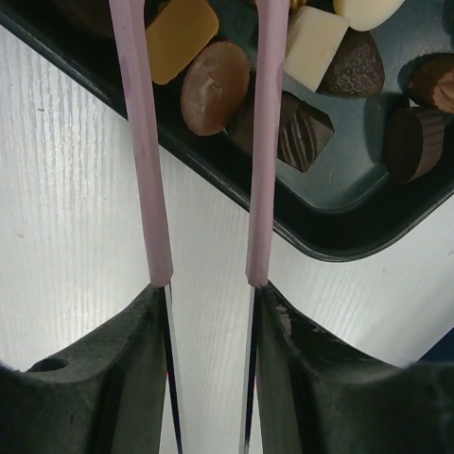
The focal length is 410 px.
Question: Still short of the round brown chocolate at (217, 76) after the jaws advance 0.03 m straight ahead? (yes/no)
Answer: yes

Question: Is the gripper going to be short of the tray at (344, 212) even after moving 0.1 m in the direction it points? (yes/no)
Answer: no

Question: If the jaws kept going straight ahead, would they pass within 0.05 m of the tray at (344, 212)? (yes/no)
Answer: no

